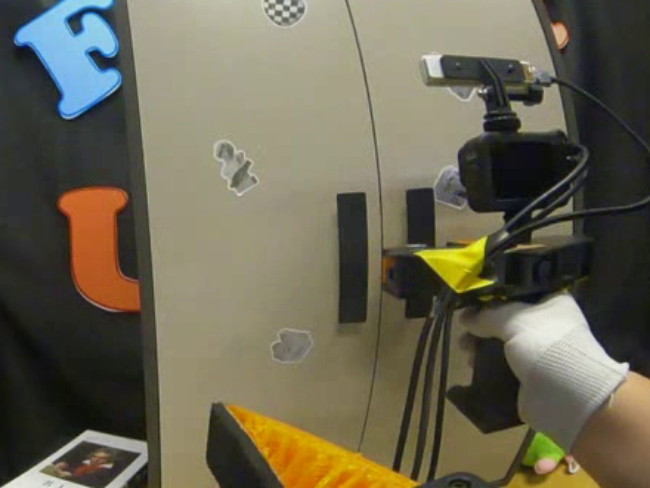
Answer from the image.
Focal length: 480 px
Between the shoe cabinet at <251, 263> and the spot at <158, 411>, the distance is 9.4 inches.
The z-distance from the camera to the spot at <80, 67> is 34.3 inches.
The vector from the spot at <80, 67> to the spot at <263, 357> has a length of 32.4 inches.
